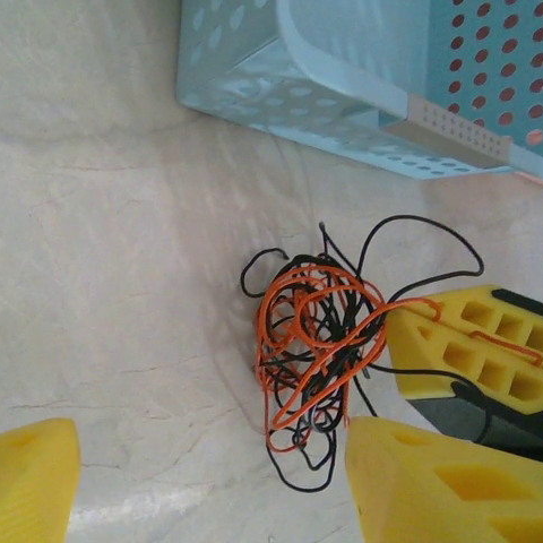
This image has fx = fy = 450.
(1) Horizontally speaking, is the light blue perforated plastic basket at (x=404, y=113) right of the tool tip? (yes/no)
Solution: yes
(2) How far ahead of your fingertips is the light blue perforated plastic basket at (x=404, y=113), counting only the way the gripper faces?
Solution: 4.1 in
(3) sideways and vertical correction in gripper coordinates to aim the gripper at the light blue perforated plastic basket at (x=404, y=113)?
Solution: right: 2.8 in; up: 2.1 in
